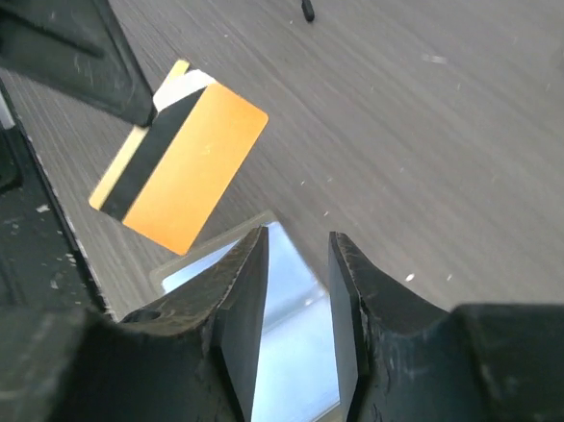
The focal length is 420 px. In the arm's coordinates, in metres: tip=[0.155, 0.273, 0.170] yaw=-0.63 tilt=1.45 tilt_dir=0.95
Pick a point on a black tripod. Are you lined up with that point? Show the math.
Black tripod: at (307, 8)
Spot straight below the gripper: (306, 337)
Error right in the picture ≈ 0.000 m
Error up in the picture ≈ 0.346 m
Picture right, in the arm's axes = (cos(yaw), sin(yaw)) = (cos(-0.63), sin(-0.63)) = (0.808, -0.589)
Picture up, in the arm's axes = (-sin(yaw), cos(yaw)) = (0.589, 0.808)
Move = error right × picture right + error up × picture up = 0.000 × (0.808, -0.589) + 0.346 × (0.589, 0.808) = (0.204, 0.280) m
New position = tip + move = (0.155, 0.273) + (0.204, 0.280) = (0.359, 0.553) m
Length of the move = √(0.204² + 0.280²) = 0.346 m
Lined up (within 0.02 m)? 0.346 ≥ 0.02, so no
